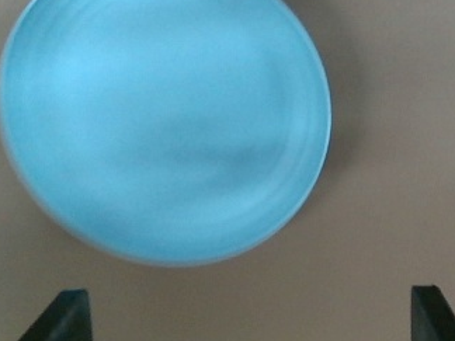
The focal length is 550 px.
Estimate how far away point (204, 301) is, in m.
0.387
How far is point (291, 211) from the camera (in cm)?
34.7
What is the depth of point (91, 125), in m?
0.343
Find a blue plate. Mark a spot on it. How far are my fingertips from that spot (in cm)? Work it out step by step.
Where the fingertips would meet: at (252, 294), depth ≈ 16.4 cm
Blue plate: at (165, 108), depth ≈ 33.9 cm
Forward = object depth − fingertip depth = 33.9 − 16.4 = 17.5 cm
Right of the fingertips ≈ -6.6 cm
Down from the fingertips ≈ -5.2 cm
Straight-line distance = √(forward² + right² + down²) = √(17.5² + (-6.6)² + (-5.2)²) = 19.4 cm
